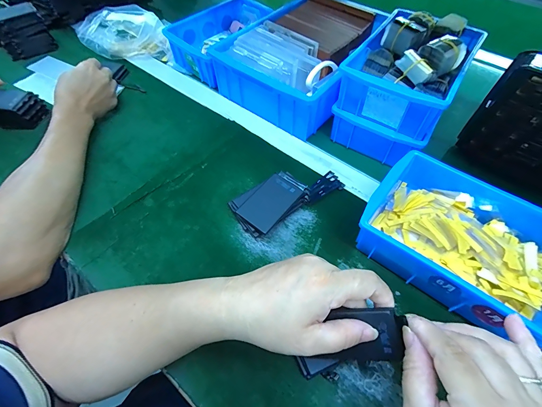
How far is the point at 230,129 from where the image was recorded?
461 millimetres

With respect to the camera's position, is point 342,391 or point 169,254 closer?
point 342,391

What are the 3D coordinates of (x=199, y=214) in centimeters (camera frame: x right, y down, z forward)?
(-9.2, 1.4, 36.8)

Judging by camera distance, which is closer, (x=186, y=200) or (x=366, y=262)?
(x=366, y=262)

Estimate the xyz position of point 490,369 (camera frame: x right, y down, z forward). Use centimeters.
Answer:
(12.2, 9.2, 15.8)

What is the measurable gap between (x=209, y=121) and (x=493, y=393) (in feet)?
1.481

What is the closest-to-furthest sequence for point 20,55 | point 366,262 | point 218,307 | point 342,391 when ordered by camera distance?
point 218,307, point 342,391, point 366,262, point 20,55

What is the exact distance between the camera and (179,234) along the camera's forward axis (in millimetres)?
351

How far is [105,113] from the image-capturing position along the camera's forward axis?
17.96 inches

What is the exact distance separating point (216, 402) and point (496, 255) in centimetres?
31.8

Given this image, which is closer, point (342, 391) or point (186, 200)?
point (342, 391)

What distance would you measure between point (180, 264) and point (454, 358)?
0.893 ft

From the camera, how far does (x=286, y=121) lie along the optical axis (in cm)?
43.9

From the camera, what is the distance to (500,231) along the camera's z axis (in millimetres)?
324

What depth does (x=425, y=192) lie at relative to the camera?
0.352 meters

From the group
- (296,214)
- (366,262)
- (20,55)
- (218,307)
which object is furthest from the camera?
(20,55)

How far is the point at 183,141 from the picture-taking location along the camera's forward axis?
1.453 feet

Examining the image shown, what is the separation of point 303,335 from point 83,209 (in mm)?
331

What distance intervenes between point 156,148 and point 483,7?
92.6 cm

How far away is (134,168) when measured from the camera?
16.30 inches

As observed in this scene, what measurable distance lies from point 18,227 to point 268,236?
26.7 cm

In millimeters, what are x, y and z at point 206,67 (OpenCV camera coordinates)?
(-112, -236, 493)

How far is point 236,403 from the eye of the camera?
257mm
